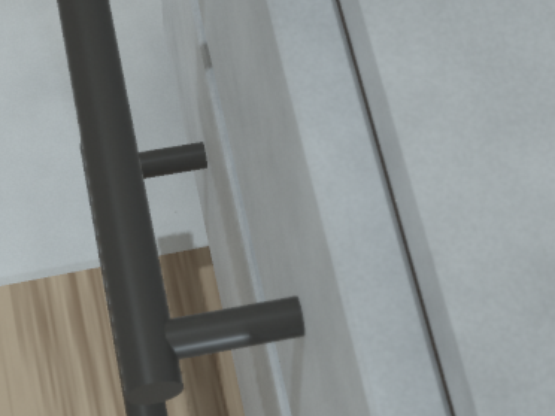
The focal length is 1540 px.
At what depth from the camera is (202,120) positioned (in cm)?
44.2

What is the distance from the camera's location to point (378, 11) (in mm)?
248

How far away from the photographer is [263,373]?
0.390 meters

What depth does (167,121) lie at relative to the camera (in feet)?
1.764

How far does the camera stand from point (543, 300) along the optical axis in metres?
0.225

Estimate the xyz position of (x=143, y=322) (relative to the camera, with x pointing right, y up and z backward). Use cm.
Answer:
(-2.5, -2.1, -28.9)

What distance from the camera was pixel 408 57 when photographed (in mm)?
244

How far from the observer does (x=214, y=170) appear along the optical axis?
0.431 meters

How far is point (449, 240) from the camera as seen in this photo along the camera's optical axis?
0.229 m

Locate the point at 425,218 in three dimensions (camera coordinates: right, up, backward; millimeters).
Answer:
(22, -2, -231)

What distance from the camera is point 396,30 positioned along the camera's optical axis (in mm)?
246
